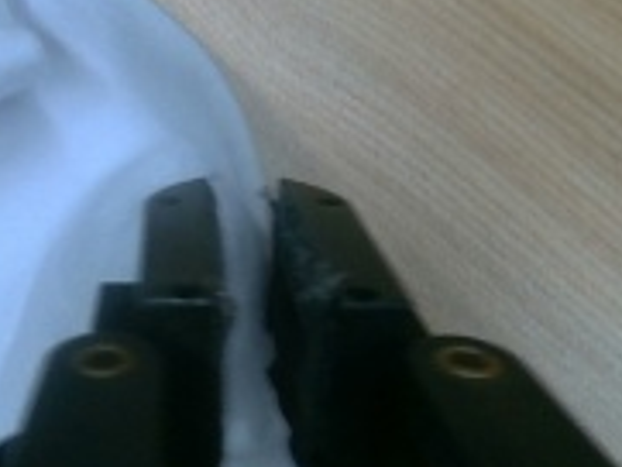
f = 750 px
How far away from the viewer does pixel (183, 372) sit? From the viewpoint of this photo, pixel (183, 372) is 7.7 centimeters away.
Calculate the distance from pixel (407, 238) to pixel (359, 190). The straight-line distance between pixel (407, 238) and pixel (359, 190) is 1.3 centimeters.
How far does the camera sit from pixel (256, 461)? Pixel (256, 461) lies at roughly 11.3 centimeters from the camera.
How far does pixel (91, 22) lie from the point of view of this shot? The distance between the lens and pixel (91, 22) is 13.1 centimeters.
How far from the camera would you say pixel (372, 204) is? The depth of pixel (372, 204) is 14.9 centimeters.
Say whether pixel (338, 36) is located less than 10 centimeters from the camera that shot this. Nope
